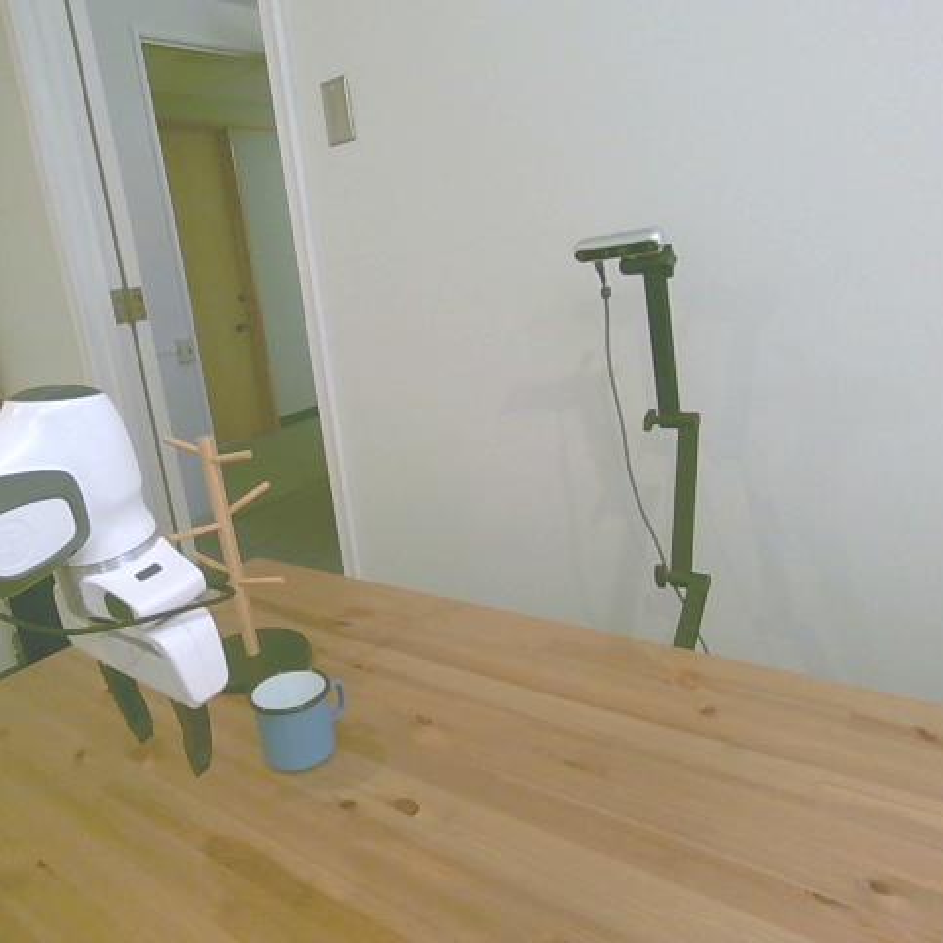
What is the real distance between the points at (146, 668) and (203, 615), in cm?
7.8
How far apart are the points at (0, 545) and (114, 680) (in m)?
0.239
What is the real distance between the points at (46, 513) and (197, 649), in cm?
15.3
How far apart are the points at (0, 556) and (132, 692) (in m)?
0.250
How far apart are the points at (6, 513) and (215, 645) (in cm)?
18.6
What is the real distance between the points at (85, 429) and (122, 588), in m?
0.123
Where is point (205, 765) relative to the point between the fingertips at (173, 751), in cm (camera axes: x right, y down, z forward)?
3.6, 0.1, -3.2
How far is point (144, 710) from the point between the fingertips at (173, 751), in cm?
4.9
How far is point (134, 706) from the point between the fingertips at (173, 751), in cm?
5.6
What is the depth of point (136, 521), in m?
0.611
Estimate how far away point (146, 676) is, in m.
0.640
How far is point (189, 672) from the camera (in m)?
0.590
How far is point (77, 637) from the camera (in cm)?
70.6
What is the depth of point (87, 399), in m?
0.574
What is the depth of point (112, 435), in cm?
58.7
